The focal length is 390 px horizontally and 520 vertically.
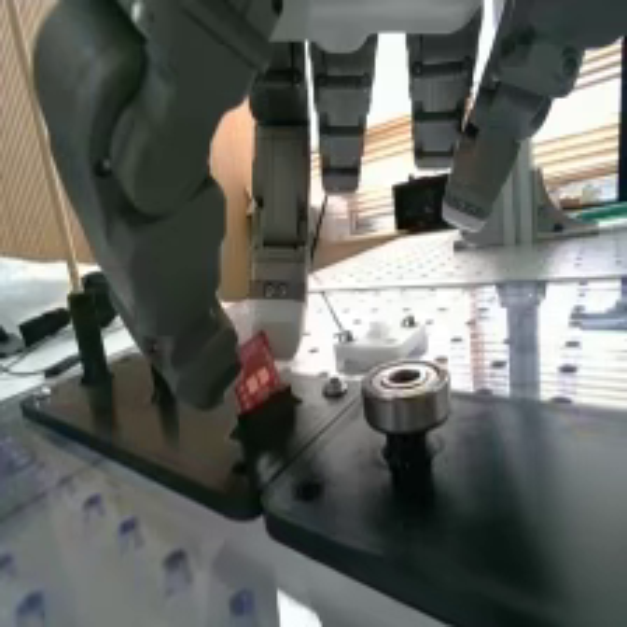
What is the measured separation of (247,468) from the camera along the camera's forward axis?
0.12 m

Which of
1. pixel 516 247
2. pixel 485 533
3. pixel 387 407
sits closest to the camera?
pixel 485 533

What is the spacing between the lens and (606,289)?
8.90 inches

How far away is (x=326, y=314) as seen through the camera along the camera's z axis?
0.995 feet

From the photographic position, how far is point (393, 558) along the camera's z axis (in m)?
0.08

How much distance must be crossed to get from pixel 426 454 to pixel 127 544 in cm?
8.6

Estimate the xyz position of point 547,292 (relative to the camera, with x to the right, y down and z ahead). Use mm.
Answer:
(147, -10, 244)

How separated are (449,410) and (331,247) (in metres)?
3.01

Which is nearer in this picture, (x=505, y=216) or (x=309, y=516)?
(x=309, y=516)

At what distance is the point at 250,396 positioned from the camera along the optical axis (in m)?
0.14

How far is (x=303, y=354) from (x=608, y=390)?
5.66 inches

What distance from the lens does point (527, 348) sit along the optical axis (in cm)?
17.1

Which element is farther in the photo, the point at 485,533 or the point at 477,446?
the point at 477,446

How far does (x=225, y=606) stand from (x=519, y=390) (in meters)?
0.11

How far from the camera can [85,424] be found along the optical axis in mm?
174

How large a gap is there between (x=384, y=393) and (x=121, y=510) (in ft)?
0.29

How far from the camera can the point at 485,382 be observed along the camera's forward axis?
0.493ft

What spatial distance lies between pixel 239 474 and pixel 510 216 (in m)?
0.42

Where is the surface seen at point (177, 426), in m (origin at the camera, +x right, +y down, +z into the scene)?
(-0.056, 0.034, 0.153)

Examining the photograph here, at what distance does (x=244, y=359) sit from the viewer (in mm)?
138

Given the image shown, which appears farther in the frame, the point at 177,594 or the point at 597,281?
the point at 597,281

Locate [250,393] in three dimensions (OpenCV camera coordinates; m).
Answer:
(-0.024, 0.022, 0.140)

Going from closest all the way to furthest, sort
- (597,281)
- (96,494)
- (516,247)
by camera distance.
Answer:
(96,494) < (597,281) < (516,247)
